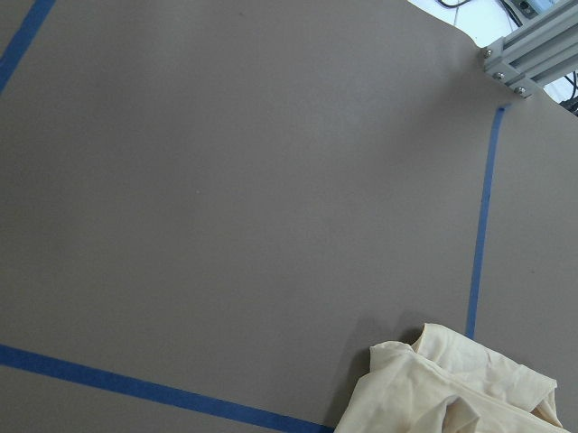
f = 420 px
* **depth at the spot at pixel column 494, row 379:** 355 mm
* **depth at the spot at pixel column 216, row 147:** 302 mm
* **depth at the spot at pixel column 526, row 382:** 367 mm
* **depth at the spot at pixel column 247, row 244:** 298 mm
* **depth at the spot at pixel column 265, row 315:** 293 mm
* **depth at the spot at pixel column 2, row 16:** 260 mm
